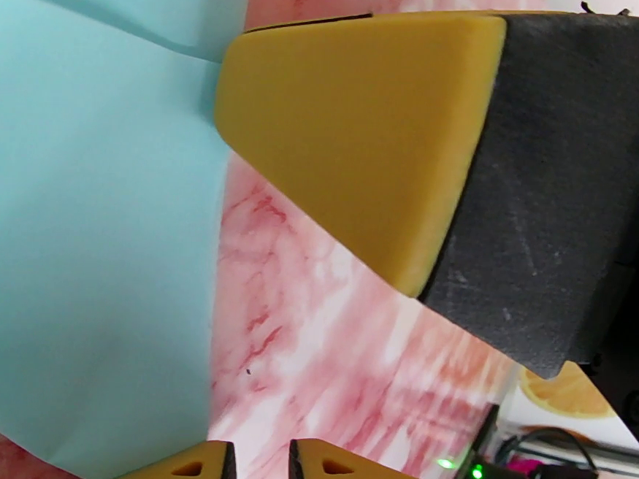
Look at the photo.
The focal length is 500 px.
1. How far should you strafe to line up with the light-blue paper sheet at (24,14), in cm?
2.4 left
